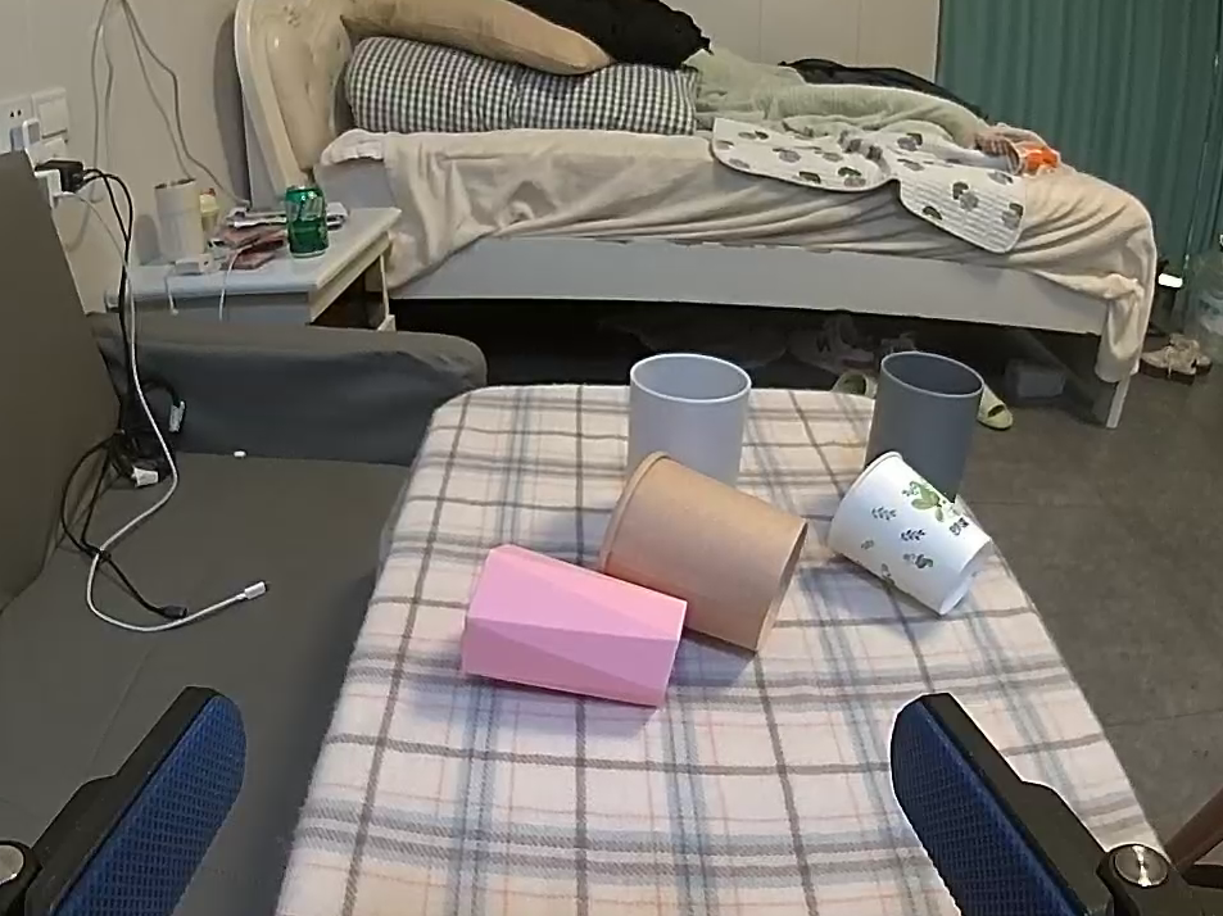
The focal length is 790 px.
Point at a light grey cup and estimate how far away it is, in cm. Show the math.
Pixel: (688, 416)
Edges: (629, 407), (746, 424)
Span in pixels = sqrt((746 - 629)^2 + (424 - 407)^2) = 118 px
Actual span ≈ 6.8 cm
Distance = focal length * actual span / span in pixels = 790 * 6.8 / 118 = 45.5 cm
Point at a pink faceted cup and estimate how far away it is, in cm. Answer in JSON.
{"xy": [576, 642], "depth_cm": 35.1}
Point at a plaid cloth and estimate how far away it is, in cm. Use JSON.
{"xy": [660, 878], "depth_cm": 28.8}
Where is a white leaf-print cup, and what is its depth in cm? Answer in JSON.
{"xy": [910, 534], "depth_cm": 41.0}
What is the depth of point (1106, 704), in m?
0.951
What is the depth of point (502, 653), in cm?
35.8
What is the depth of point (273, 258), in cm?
118.5
